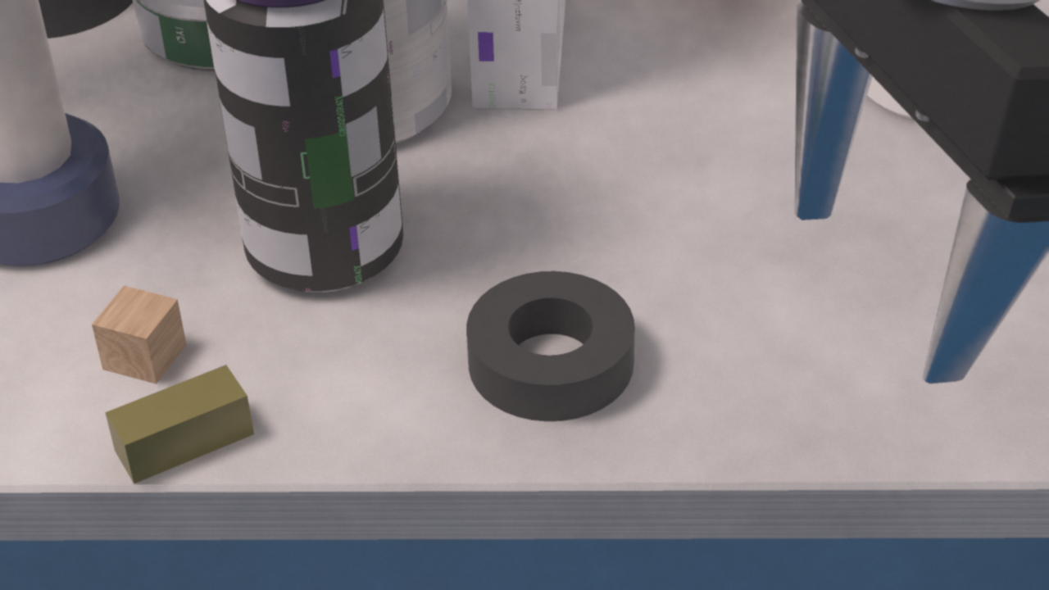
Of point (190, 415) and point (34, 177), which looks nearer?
point (190, 415)

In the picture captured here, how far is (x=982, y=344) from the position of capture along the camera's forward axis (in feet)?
1.444

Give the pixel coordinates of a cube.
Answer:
(139, 334)

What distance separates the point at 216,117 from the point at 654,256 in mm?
218

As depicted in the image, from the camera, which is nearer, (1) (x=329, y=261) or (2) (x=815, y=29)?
(2) (x=815, y=29)

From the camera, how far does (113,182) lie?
751mm

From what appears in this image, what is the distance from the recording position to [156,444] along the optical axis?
2.102 ft

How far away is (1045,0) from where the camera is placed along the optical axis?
2.862ft

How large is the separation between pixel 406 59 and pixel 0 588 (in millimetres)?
1071

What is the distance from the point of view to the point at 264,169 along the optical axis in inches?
26.68

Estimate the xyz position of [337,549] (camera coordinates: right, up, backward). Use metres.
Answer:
(-0.177, -0.240, -1.695)

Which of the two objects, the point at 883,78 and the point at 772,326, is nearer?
the point at 883,78

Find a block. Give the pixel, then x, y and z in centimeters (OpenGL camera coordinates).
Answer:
(179, 424), at (-12.3, -4.6, -64.1)

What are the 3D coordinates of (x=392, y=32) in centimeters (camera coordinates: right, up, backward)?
(-5.5, 11.0, -75.1)

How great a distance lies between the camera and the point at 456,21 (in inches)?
34.23

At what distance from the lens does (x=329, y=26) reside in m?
0.637

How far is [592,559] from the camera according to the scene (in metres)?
1.680

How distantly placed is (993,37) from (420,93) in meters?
0.409

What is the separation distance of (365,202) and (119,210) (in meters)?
0.132
